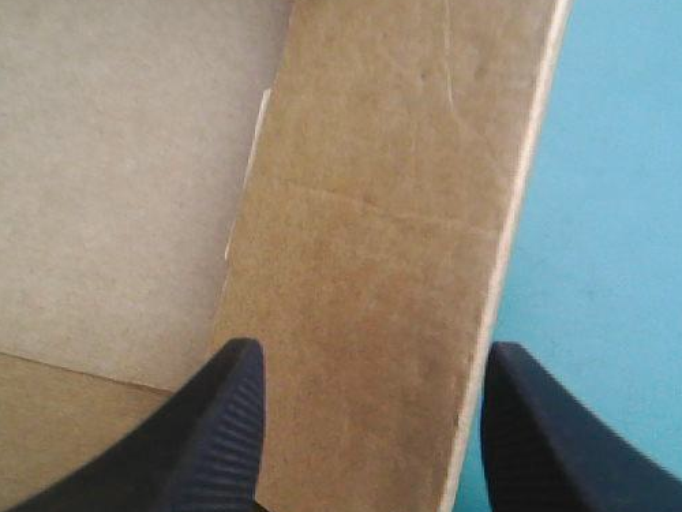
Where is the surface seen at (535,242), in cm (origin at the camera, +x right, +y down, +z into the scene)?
(7.4, -0.5, 25.4)

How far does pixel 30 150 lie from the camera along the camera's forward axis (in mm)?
262

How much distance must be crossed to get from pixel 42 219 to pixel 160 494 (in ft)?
0.70

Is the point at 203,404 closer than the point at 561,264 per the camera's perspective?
Yes

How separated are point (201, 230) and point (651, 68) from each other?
18.0 centimetres

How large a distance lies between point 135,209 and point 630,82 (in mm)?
194

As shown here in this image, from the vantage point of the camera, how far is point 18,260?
26.4cm

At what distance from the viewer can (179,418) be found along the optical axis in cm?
9.2

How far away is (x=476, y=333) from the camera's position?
4.73 inches

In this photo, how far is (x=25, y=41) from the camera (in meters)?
0.26

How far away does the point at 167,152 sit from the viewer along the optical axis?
0.26 m

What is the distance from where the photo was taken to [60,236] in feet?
0.86

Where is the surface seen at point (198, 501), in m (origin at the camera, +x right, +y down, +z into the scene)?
(-0.017, 0.029, 0.084)

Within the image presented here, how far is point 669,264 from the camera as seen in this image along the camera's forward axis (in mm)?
251

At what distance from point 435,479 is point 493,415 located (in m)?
0.02

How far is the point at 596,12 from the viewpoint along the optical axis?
0.807 ft

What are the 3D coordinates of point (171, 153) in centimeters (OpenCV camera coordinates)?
(-6.5, -3.9, 25.9)

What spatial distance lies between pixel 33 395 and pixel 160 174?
0.289ft

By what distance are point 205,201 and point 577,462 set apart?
200 mm

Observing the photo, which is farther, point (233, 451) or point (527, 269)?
point (527, 269)
